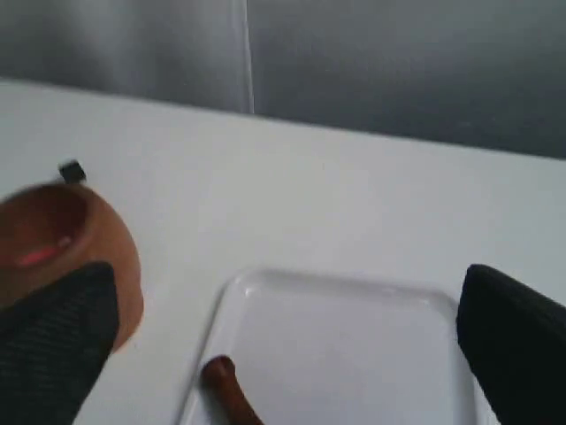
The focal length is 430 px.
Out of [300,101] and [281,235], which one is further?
[300,101]

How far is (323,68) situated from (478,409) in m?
0.45

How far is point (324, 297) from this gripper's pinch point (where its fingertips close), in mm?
251

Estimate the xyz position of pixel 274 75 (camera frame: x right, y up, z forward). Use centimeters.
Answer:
(-1.1, 17.3, 63.2)

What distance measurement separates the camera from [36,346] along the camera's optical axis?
0.280 ft

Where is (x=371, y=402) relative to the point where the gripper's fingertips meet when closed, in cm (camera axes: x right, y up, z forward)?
(6.1, -11.1, 18.6)

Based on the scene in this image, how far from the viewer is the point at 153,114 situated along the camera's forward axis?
55.1 centimetres

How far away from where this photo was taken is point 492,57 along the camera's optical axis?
1.738 ft

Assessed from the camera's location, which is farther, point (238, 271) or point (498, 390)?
point (238, 271)

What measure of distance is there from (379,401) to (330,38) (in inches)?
17.19

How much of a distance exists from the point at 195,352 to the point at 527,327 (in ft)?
0.95

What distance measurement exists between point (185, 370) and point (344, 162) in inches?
10.26

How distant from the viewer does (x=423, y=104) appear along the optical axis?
592 mm

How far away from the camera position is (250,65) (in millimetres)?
631

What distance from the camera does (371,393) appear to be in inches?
12.23

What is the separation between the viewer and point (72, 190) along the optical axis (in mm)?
310

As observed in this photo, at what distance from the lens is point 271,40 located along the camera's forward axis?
598 millimetres

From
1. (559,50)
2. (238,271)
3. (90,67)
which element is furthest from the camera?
(90,67)

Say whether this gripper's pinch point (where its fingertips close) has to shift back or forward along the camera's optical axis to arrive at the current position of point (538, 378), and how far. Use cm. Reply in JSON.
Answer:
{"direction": "back", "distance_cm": 3.3}

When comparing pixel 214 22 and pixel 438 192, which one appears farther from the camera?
pixel 214 22

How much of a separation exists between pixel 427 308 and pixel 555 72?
358mm

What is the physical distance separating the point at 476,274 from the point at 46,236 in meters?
0.31

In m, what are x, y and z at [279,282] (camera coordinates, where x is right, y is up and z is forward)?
(-0.002, -0.075, 0.376)

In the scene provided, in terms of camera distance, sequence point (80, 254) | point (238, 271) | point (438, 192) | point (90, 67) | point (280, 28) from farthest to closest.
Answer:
point (90, 67)
point (280, 28)
point (438, 192)
point (238, 271)
point (80, 254)

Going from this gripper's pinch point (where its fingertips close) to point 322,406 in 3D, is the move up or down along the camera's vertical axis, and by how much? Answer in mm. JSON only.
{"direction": "down", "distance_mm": 114}

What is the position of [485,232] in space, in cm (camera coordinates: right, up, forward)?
(18.6, -3.4, 40.0)

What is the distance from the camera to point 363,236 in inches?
15.90
